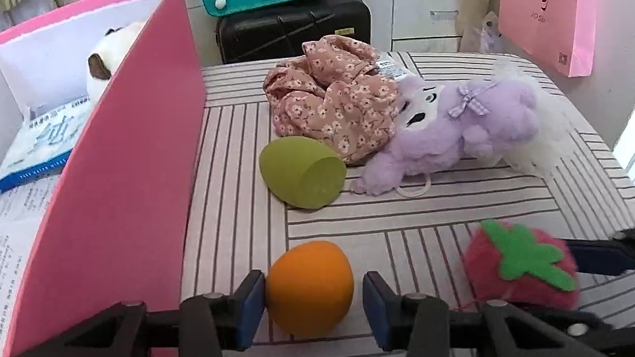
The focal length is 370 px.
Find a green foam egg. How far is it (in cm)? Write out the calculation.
Position in the image: (302, 172)
Opposite edges: (258, 164), (344, 181)
Span in pixels = √((344 − 258)² + (181 − 164)²) = 88 px
True span ≈ 5.1 cm
Depth = focal length × true span ÷ span in pixels = 370 × 5.1 ÷ 88 = 21.4 cm
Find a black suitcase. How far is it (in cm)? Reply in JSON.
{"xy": [294, 27], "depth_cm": 75.6}
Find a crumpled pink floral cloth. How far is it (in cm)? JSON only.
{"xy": [334, 100], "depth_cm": 22.6}
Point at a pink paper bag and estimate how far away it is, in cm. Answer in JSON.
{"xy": [545, 11], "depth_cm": 66.2}
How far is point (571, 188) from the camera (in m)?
0.222
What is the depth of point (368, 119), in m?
0.215
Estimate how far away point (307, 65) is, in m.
0.253
